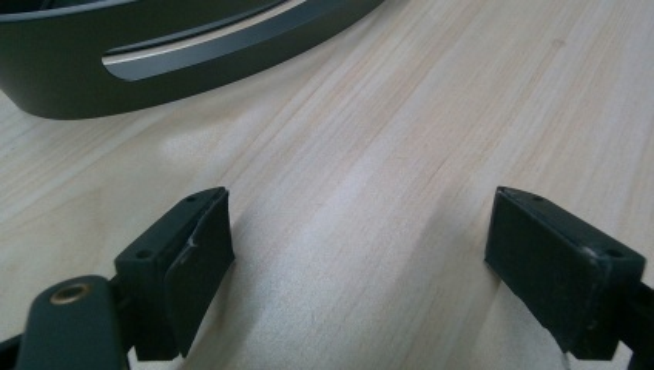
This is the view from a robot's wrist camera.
1. Give the depth of pixel (313, 191) relative to the camera.
[A] 2.7 cm
[B] 11.7 cm
[C] 7.2 cm
[D] 4.4 cm
B
2. How far are pixel (313, 191) and pixel (298, 39) from each other?
[A] 1.7 cm
[B] 3.5 cm
[C] 14.8 cm
[D] 7.2 cm
D
3. I wonder if pixel (202, 104) is further away from the camera than pixel (372, 309).
[A] No
[B] Yes
B
4. Pick the farther one: pixel (88, 87) or pixel (298, 39).
[A] pixel (298, 39)
[B] pixel (88, 87)
A
5. Is the separation between pixel (323, 302) and the camera under 4 cm?
[A] Yes
[B] No
B
6. Say whether pixel (259, 71) is located less than 9 cm from the camera that shot this.
[A] No
[B] Yes
A
